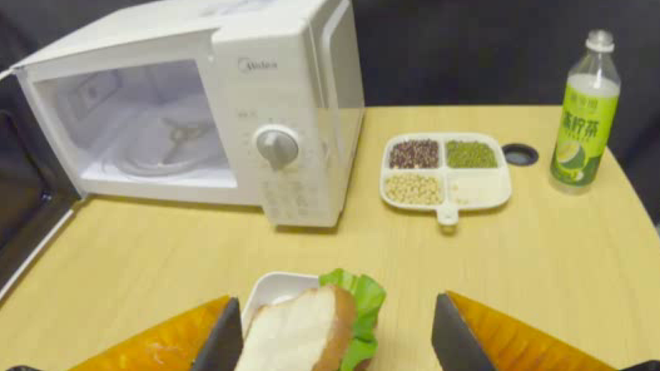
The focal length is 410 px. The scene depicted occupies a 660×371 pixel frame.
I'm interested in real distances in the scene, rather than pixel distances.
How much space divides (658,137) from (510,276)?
2.158 ft

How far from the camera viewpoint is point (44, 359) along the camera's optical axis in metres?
0.305

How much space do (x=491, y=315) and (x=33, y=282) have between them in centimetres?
51.9

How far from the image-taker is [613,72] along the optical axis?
32.6 centimetres

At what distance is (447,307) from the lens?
0.445ft

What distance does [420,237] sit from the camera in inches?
16.87

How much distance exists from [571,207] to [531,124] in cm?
21.6

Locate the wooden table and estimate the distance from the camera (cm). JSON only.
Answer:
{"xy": [581, 288], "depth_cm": 32.5}

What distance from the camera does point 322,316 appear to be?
0.696ft

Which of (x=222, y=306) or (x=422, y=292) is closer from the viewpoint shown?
(x=222, y=306)

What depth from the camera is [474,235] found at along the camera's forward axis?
41.8 centimetres

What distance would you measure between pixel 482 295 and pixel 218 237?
0.976 ft

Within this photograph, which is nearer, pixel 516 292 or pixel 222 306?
pixel 222 306

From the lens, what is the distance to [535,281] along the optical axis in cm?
35.0

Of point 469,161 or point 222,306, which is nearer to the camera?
point 222,306

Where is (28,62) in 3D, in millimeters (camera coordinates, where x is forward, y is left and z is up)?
(381, 387, 167)

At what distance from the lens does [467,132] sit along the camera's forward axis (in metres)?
0.578

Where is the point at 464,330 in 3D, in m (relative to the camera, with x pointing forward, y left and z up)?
(0.118, -0.043, -0.054)

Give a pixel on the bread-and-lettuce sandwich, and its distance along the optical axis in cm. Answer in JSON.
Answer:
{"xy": [306, 351], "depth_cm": 20.0}
